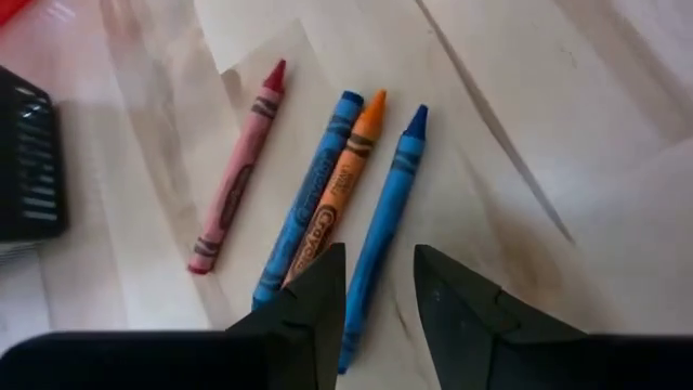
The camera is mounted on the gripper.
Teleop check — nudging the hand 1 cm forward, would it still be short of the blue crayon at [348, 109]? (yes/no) yes
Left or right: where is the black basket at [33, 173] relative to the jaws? left
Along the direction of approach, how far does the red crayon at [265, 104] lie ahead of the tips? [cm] 4.6
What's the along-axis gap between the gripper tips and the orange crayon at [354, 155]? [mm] 21
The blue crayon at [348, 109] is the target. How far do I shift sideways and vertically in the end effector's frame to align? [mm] 11 to the left, 42 up
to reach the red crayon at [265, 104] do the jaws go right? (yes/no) no
